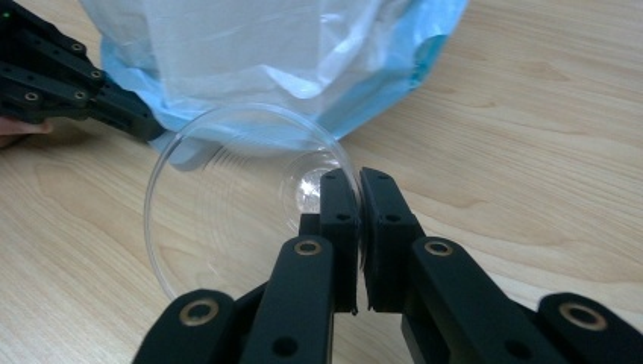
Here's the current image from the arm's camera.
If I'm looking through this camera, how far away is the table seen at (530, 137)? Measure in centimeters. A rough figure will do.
24 centimeters.
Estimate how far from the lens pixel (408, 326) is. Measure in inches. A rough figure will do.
3 inches.
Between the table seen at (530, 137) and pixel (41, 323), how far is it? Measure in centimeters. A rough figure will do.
32 centimeters.
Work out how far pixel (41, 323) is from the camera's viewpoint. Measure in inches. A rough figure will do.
7 inches.
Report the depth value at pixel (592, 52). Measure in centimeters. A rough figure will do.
30 centimeters.
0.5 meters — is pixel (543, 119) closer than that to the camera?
Yes.
